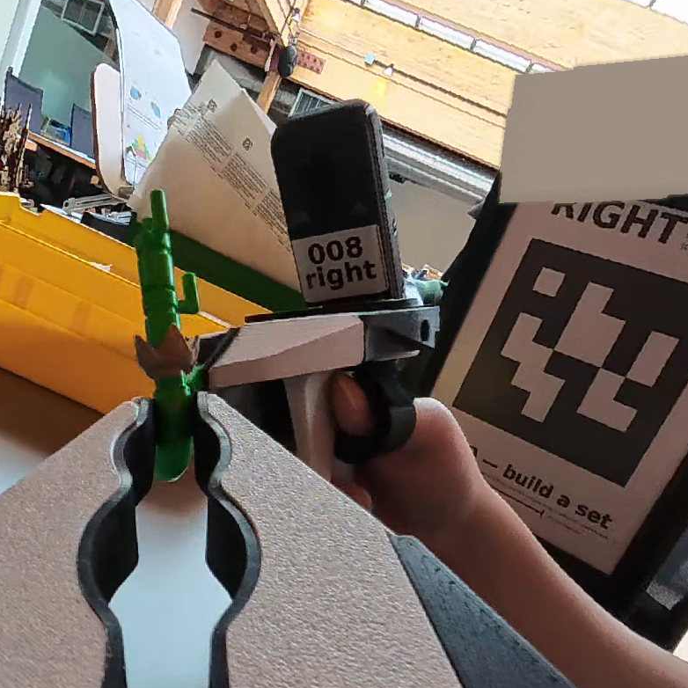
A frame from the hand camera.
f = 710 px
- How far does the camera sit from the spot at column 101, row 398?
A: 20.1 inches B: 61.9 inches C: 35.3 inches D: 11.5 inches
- A
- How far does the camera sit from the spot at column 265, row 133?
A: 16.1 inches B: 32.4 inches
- B
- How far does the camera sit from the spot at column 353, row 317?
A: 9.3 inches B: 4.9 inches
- A
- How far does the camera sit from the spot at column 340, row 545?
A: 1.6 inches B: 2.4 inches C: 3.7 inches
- C
